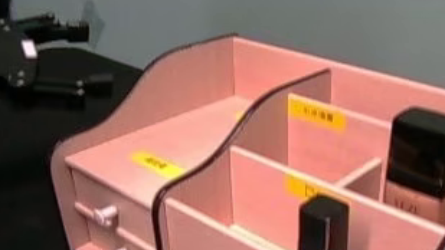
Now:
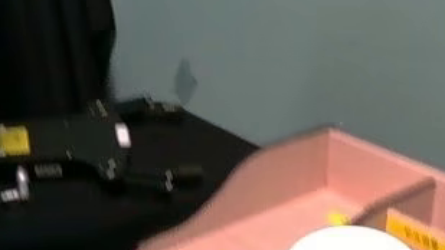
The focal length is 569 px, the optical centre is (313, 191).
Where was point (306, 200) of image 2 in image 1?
[215, 104]
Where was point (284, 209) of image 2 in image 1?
[195, 111]
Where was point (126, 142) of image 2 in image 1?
[33, 55]
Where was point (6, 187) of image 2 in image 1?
out of view
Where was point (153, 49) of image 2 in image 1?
out of view
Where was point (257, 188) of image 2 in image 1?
[166, 91]
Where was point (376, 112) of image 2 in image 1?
[279, 30]
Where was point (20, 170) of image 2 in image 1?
out of view
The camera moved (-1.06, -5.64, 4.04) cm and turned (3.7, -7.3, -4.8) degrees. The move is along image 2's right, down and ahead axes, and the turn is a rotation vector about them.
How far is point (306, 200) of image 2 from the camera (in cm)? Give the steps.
In image 1: (215, 104)
Lens distortion: small
Corrected for the turn = (215, 104) rotated by (-3.7, 7.3, 4.8) degrees = (295, 137)
Disparity in y = 137 - 200 = -63 px
Pixels from centre = 137 - 191 = -54 px
Depth = (focal length * move down - pixels from centre * move ahead) / disparity = (569 * (-5.64) - (-54) * 4.04) / (-63) = (-3209.16 - (-218.16)) / (-63) = -2991 / (-63) = 47.5 cm
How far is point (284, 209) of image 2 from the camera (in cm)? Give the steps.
In image 1: (195, 111)
Lens distortion: small
Corrected for the turn = (195, 111) rotated by (-3.7, 7.3, 4.8) degrees = (275, 143)
Disparity in y = 143 - 209 = -66 px
Pixels from centre = 143 - 191 = -48 px
Depth = (focal length * move down - pixels from centre * move ahead) / disparity = (569 * (-5.64) - (-48) * 4.04) / (-66) = (-3209.16 - (-193.92)) / (-66) = -3015.24 / (-66) = 45.7 cm
